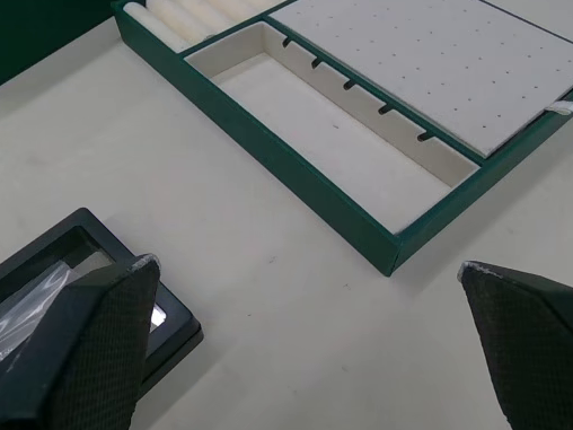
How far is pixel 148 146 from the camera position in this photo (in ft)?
0.719

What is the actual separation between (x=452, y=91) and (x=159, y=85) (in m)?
0.152

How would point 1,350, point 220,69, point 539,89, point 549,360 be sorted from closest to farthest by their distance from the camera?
point 549,360 < point 1,350 < point 539,89 < point 220,69

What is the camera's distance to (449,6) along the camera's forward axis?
24.8 centimetres

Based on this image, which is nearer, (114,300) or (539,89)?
(114,300)

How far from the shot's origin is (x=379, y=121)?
210 mm

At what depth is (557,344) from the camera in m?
0.069

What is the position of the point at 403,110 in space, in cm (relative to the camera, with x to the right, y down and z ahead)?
(5.3, -4.7, 20.2)

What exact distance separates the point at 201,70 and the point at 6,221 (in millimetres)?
119

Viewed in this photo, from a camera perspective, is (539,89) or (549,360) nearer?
(549,360)

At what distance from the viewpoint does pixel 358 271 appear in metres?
0.177

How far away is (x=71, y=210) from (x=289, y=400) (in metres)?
0.127

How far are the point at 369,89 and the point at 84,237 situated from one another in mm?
142

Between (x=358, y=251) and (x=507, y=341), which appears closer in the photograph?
(x=507, y=341)

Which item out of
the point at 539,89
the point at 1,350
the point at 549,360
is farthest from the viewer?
the point at 539,89

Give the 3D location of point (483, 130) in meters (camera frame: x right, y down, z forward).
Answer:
(0.084, -0.036, 0.192)

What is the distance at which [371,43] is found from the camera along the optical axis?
23.1cm

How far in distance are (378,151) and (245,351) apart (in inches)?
4.32

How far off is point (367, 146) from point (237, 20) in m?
0.111

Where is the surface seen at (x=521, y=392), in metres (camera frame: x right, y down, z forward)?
(0.043, 0.032, 0.079)

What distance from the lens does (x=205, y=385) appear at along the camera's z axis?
151mm

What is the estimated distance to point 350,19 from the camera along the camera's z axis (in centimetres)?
24.4

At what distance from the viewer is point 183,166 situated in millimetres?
211
